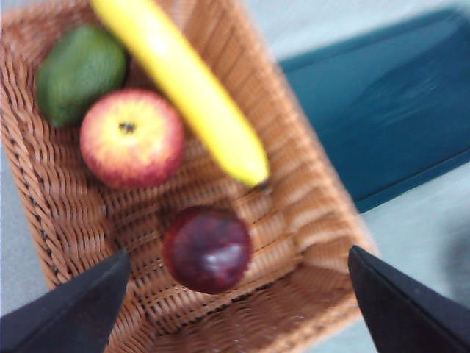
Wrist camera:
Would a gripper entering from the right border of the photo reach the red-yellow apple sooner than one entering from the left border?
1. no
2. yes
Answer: 1
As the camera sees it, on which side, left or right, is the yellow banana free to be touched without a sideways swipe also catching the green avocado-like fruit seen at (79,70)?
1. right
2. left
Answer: 1
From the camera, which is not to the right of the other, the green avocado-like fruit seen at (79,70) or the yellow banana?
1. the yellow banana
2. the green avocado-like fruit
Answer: 2
